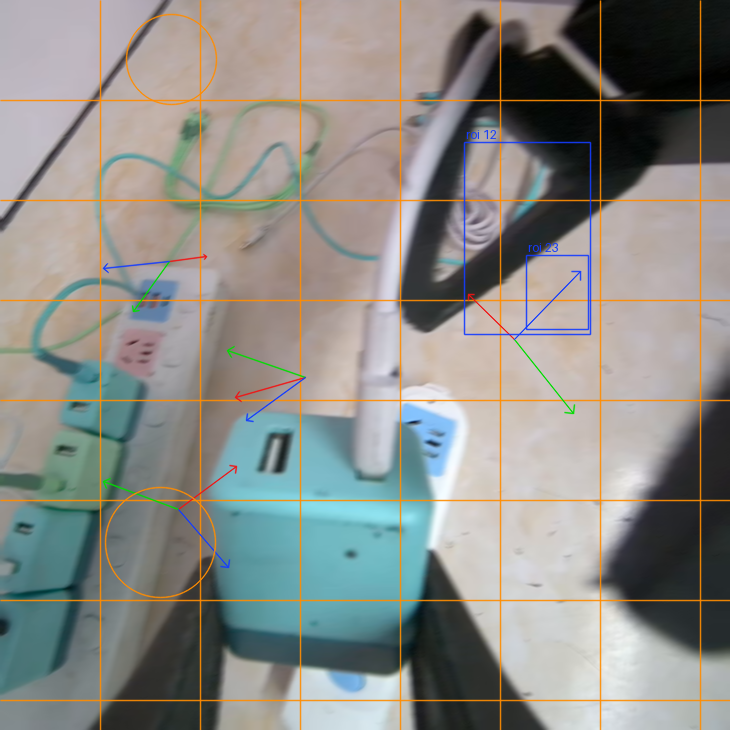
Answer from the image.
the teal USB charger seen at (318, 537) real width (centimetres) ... 3.8
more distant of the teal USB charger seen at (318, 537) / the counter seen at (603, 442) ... counter
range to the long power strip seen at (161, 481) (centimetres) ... 27.5
